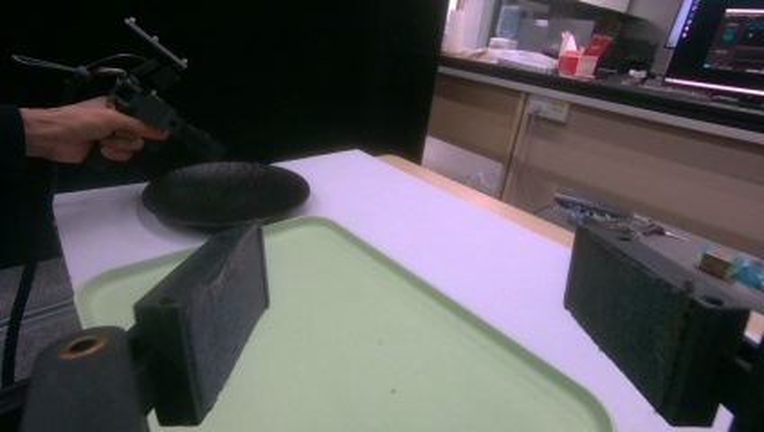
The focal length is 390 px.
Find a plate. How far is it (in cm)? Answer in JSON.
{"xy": [224, 191], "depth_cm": 54.6}
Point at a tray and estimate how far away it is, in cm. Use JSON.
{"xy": [379, 359], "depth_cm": 30.8}
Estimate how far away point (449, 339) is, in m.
0.334
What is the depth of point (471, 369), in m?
0.306
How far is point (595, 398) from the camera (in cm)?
28.1
